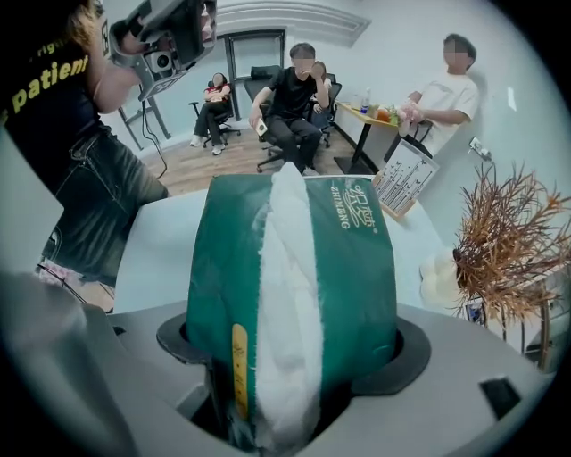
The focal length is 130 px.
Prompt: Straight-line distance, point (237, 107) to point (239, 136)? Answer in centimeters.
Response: Approximately 64.2 centimeters

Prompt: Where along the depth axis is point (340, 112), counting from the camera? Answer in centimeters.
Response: Approximately 182.5 centimeters

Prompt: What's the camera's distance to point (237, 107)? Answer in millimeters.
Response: Approximately 1859 millimeters

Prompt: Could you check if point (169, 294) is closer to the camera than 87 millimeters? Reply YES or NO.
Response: NO

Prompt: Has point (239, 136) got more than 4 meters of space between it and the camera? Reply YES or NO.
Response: NO

